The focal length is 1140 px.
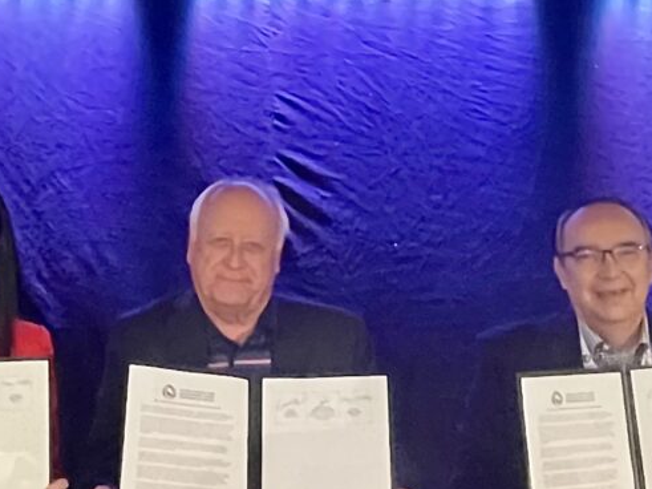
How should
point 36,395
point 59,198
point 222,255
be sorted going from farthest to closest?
1. point 59,198
2. point 222,255
3. point 36,395

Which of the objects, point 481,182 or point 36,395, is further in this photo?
point 481,182

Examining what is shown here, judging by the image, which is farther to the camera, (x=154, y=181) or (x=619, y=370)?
(x=154, y=181)

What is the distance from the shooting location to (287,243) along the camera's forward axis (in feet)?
12.4

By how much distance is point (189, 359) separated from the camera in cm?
257

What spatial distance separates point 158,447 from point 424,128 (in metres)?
2.36

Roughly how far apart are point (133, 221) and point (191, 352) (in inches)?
50.4

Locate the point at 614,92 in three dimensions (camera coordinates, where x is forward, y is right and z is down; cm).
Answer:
(399, 97, -51)

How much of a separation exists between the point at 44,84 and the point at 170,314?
5.04 feet

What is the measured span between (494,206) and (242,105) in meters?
0.91

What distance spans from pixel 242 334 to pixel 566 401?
91cm

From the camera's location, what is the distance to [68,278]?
147 inches

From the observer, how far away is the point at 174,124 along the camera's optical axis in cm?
384

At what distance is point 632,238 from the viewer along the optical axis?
2.52 metres

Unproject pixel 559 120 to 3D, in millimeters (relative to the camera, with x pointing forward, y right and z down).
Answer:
(3959, 784, -418)

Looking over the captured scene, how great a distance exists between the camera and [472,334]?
3849 mm

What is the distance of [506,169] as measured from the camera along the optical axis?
154 inches

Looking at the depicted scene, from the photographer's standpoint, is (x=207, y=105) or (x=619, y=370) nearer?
(x=619, y=370)

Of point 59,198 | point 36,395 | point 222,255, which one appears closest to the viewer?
point 36,395

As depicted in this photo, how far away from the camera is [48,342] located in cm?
248

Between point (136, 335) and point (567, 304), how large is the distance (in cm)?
167

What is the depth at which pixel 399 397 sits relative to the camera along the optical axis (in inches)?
150

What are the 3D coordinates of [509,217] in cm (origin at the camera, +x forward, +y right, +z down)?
(389, 61, -9)
